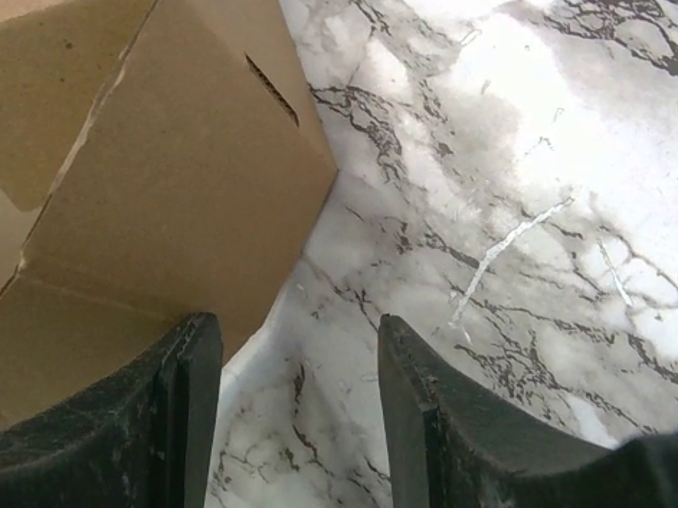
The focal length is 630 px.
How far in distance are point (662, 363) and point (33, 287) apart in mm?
136

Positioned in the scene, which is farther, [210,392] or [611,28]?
[611,28]

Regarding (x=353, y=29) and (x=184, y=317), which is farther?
(x=353, y=29)

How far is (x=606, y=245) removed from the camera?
156mm

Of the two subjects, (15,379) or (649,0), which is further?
(649,0)

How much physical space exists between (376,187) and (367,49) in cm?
4.5

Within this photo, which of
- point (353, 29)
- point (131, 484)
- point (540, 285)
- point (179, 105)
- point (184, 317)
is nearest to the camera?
point (131, 484)

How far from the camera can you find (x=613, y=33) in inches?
6.52

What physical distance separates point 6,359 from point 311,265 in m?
0.089

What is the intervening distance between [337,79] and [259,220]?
2.55 inches

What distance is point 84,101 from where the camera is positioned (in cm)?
11.2

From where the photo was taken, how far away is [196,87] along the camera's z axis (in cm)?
11.4

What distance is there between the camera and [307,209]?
0.559 feet

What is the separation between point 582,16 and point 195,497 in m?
0.153

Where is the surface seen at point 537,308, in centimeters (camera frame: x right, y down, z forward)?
(5.0, 1.4, 15.9)

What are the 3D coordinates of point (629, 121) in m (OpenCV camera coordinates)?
(0.074, -0.034, 0.160)

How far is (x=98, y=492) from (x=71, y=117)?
0.237 ft

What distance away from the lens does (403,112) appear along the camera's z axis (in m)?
0.183

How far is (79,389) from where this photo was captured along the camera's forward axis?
0.132 m

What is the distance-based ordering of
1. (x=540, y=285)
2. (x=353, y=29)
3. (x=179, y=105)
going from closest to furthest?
(x=179, y=105)
(x=540, y=285)
(x=353, y=29)

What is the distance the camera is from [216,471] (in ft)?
0.599

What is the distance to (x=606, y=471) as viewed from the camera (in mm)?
39

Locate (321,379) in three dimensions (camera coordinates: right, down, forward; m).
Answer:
(-0.005, 0.035, 0.176)
